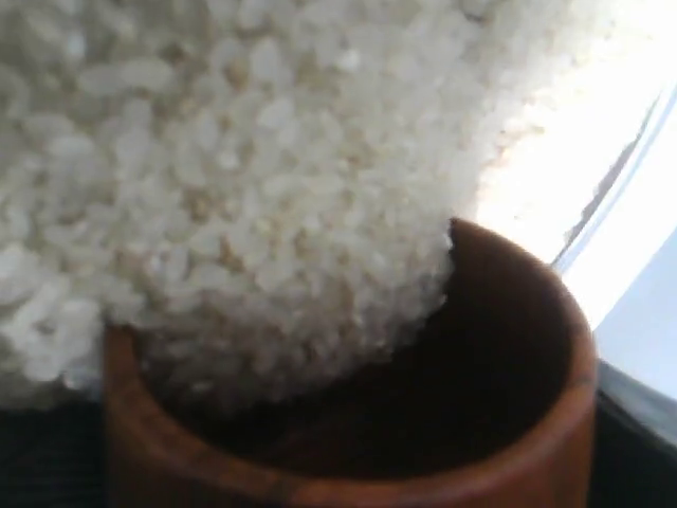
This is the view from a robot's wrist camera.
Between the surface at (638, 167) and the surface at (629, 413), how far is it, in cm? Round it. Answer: 10 centimeters
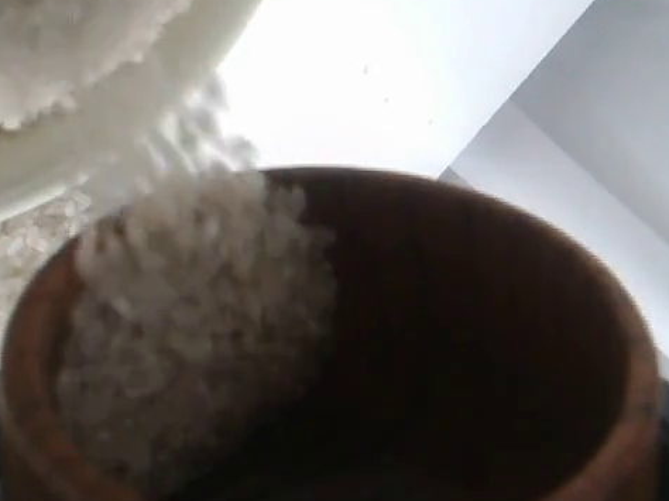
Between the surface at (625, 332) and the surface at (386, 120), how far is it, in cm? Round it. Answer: 30 centimeters
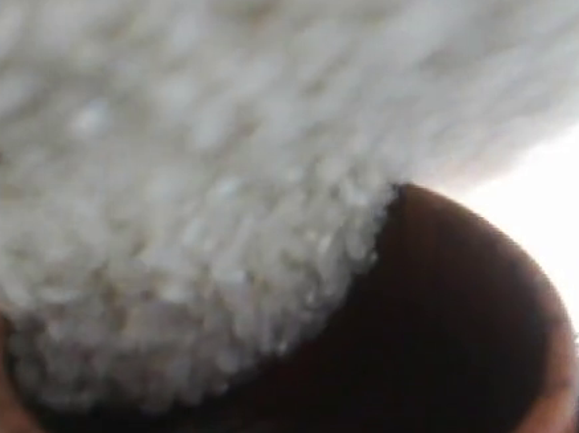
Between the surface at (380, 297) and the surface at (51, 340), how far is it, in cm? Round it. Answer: 6 centimeters
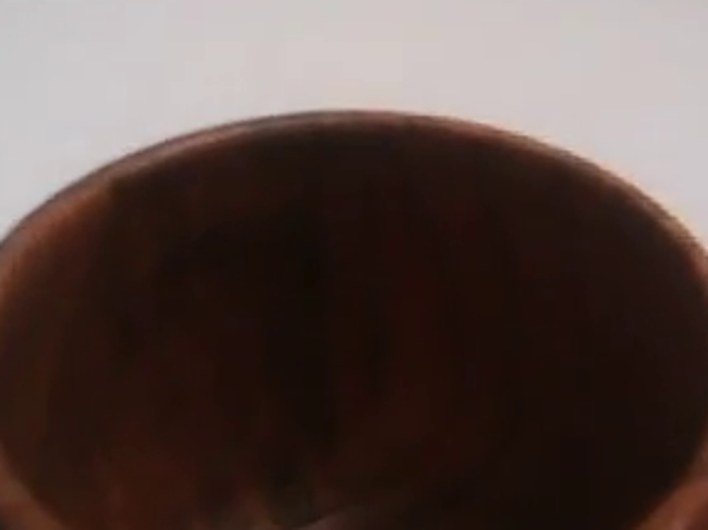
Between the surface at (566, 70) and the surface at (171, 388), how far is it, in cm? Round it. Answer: 21 centimeters
